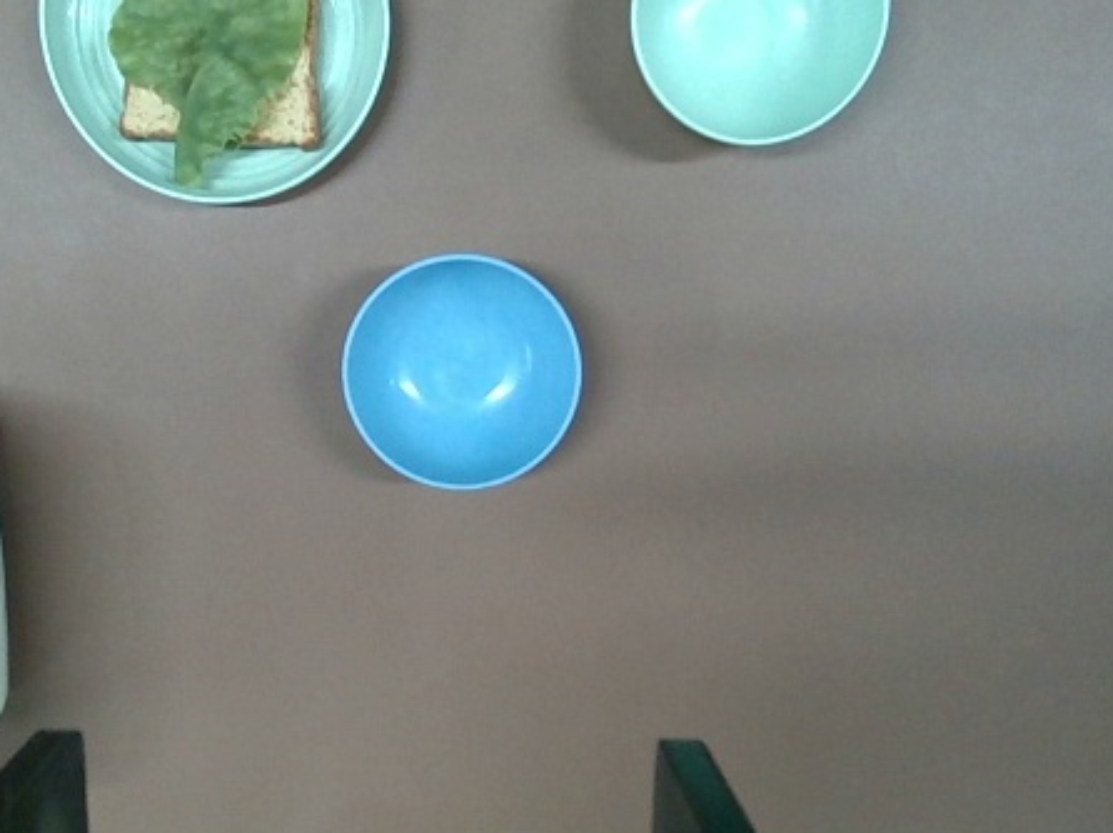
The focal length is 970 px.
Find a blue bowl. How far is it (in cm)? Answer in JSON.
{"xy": [460, 365], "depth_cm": 59.7}
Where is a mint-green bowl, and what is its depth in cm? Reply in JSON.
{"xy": [759, 6], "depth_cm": 54.5}
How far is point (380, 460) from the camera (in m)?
0.618
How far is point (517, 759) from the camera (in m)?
0.655
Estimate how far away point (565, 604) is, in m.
0.632
